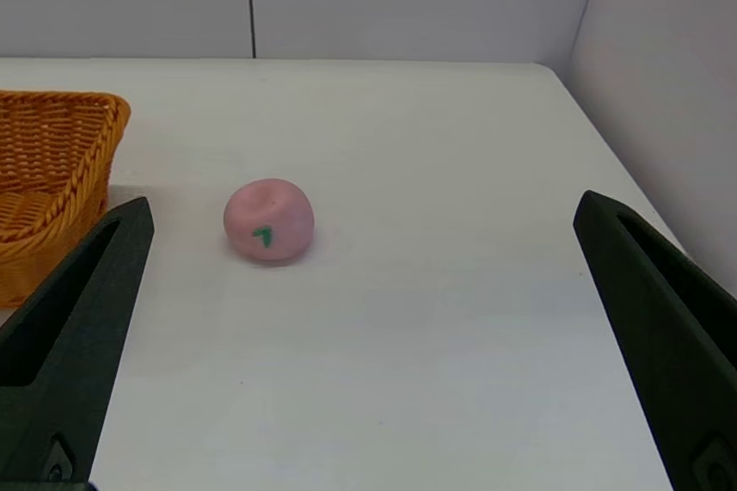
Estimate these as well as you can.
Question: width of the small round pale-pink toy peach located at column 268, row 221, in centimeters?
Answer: Roughly 5.9 centimeters.

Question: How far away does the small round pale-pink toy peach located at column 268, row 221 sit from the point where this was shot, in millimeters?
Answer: Roughly 351 millimeters.

